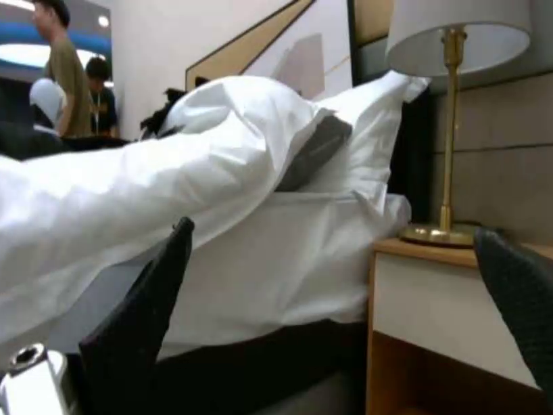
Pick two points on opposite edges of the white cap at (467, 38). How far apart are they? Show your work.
Actual size ≈ 27.5 cm
Edge pixels: (389, 38), (529, 38)
Size in the image = 529 - 389 = 140 px
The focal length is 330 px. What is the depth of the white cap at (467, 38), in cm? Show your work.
Depth = focal length * actual size / size in the image = 330 * 27.5 / 140 = 64.8 cm
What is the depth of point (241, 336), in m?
0.57
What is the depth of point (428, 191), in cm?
93.0
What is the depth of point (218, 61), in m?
1.73
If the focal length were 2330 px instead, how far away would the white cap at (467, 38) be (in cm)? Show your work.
Depth = focal length * actual size / size in the image = 2330 * 27.5 / 140 = 457.7 cm
